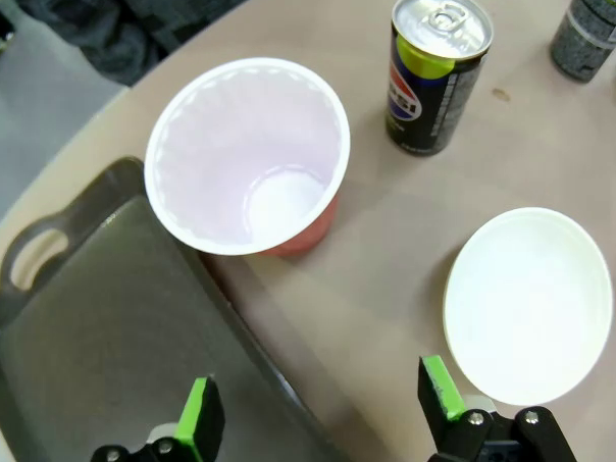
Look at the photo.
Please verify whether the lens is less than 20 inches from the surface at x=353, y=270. yes
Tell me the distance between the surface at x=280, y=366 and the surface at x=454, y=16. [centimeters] 22.8 centimeters
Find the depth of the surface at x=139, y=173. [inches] Maybe 10.0 inches.
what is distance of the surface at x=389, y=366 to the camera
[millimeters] Roughly 227 millimeters.
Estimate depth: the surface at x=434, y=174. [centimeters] Estimated at 25.3 centimeters.
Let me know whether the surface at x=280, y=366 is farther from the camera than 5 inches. yes
